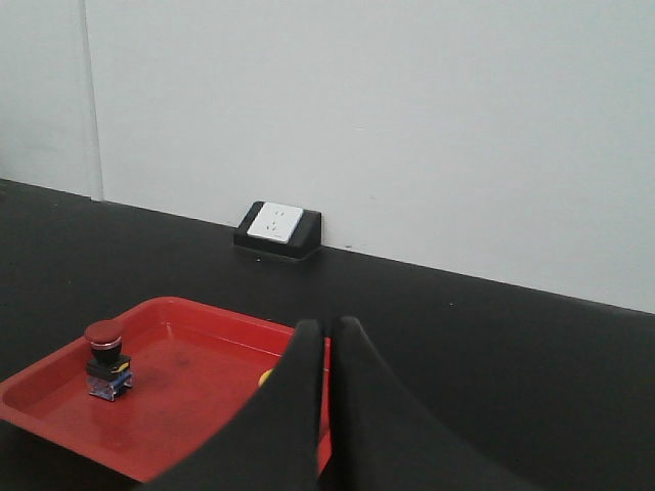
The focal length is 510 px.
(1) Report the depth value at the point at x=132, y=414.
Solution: 51.2 cm
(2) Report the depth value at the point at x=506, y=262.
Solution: 86.7 cm
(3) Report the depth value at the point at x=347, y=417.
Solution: 8.3 cm
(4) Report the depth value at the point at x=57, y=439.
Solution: 43.7 cm
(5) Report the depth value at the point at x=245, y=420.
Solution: 7.6 cm
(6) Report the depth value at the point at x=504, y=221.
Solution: 84.9 cm
